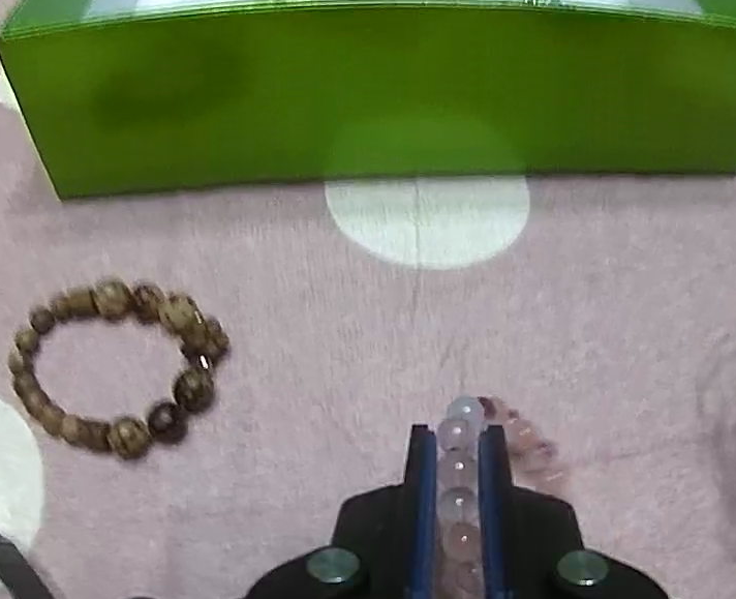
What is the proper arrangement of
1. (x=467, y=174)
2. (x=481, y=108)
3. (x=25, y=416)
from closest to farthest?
1. (x=25, y=416)
2. (x=481, y=108)
3. (x=467, y=174)

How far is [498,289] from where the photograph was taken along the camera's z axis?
199 mm

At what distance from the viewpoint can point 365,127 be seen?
20.2 cm

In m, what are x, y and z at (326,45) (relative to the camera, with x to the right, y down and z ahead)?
(-0.014, -0.074, 0.175)

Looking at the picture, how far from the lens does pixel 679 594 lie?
0.465 feet

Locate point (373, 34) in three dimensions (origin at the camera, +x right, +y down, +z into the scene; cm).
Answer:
(0.0, -7.6, 17.2)

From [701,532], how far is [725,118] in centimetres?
15.1

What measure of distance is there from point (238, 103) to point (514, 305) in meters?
0.107

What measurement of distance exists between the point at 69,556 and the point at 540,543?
0.127 metres

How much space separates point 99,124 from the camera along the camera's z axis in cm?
19.0

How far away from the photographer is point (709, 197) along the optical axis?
0.226m

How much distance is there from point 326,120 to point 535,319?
0.092 meters

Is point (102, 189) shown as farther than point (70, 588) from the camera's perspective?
Yes

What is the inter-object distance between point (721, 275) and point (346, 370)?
0.450 feet

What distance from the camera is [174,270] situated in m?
0.202

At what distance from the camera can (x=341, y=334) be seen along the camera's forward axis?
18.9 cm

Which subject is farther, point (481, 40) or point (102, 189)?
point (102, 189)

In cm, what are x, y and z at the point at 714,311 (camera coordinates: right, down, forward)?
(11.8, 0.5, 19.4)

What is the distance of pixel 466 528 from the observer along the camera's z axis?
0.396 feet

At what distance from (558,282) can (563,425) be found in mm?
51

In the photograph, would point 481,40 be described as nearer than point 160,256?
Yes

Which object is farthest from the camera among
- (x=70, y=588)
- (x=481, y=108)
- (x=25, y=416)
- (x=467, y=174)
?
(x=467, y=174)

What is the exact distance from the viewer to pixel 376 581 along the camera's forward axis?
0.081m
